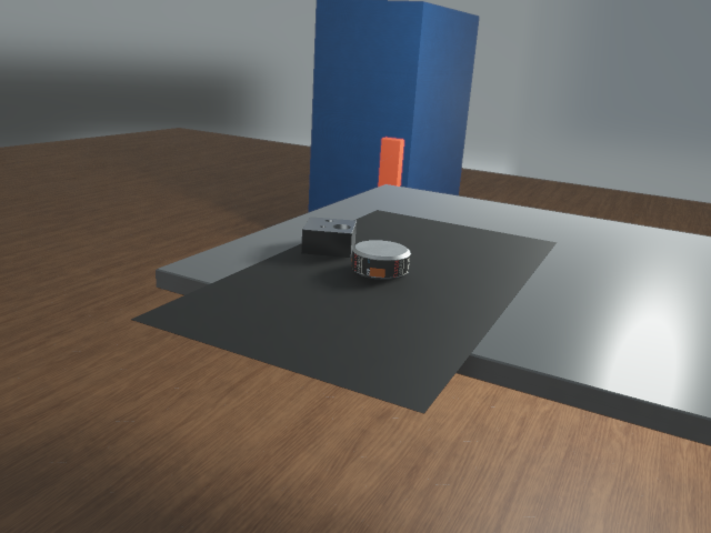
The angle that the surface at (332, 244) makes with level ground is 90 deg.
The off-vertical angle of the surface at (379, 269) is 0 deg.
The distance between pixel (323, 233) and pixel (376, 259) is 125 mm.
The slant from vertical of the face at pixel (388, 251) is 89 deg.
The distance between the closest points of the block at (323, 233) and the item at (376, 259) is 26 mm.
